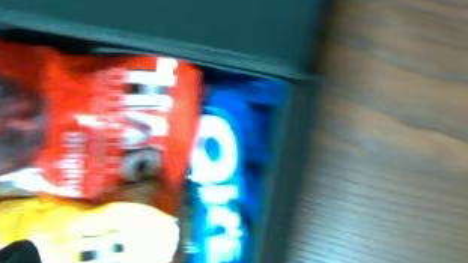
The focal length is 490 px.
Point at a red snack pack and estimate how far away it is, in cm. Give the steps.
Location: (30, 119)
Opposite edges: (14, 195), (42, 47)
Size in the image = √((42 − 14)² + (195 − 47)²) = 151 px
True size ≈ 7.3 cm
Distance = focal length × true size ÷ size in the image = 490 × 7.3 ÷ 151 = 23.7 cm
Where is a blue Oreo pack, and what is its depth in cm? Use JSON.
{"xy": [232, 146], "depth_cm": 21.6}
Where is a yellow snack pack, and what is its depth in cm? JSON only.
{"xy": [104, 244], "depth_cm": 20.5}
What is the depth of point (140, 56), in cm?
21.7
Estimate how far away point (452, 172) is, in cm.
24.1
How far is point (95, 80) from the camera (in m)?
0.216
